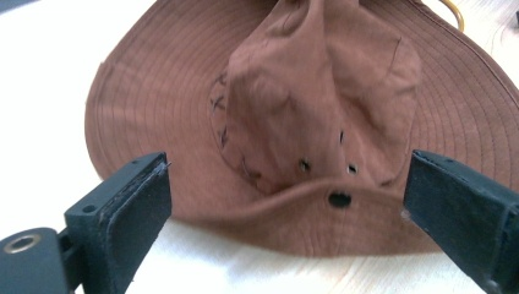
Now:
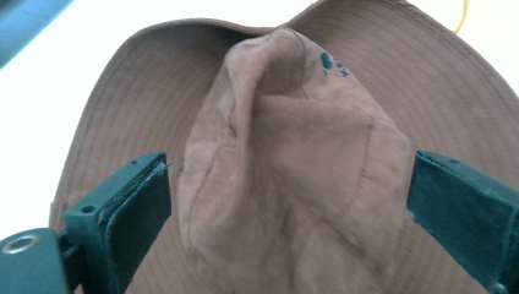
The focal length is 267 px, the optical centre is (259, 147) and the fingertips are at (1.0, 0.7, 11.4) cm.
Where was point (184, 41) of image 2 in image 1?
out of view
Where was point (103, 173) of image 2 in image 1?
[148, 64]
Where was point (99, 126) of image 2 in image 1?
[156, 28]
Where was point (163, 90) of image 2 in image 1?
[216, 20]
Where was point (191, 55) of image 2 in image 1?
[246, 2]
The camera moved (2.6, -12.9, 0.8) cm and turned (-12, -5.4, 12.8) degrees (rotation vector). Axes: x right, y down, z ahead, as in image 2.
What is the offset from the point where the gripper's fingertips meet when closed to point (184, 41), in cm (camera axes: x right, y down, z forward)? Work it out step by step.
Same point in image 1: out of view, so can't triangulate
Estimated depth ≈ 23.8 cm
Right of the camera = (x − centre x) × depth / focal length = (184 − 259) × 23.8 / 267 = -6.7 cm
Down from the camera = (y − centre y) × depth / focal length = (41 − 147) × 23.8 / 267 = -9.4 cm
From the fingertips = (right, down, depth) − fingertips = (-6.7, -9.4, 23.8) − (1.0, 0.7, 11.4) = (-7.7, -10.1, 12.4) cm
Would closing now pinch that exact spot? no
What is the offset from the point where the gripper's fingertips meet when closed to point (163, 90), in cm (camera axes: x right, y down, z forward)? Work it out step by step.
Same point in image 1: (216, 20)
Lens distortion: small
Without the rotation = (216, 20) rotated by (12, 5.4, -12.8) degrees = (201, -42)
Shift in y = -42 − 90 = -132 px
Pixels from centre = -42 − 147 = -189 px
Depth = (focal length × move down − pixels from centre × move ahead) / shift = (267 × (-12.9) − (-189) × 0.8) / (-132) = (-3444.3 − (-151.2)) / (-132) = -3293.1 / (-132) = 24.9 cm
Right of the camera = (x − centre x) × depth / focal length = (163 − 259) × 24.9 / 267 = -9.0 cm
Down from the camera = (y − centre y) × depth / focal length = (90 − 147) × 24.9 / 267 = -5.3 cm
From the fingertips = (right, down, depth) − fingertips = (-9.0, -5.3, 24.9) − (1.0, 0.7, 11.4) = (-10.0, -6.0, 13.5) cm
Would closing now pinch that exact spot? no
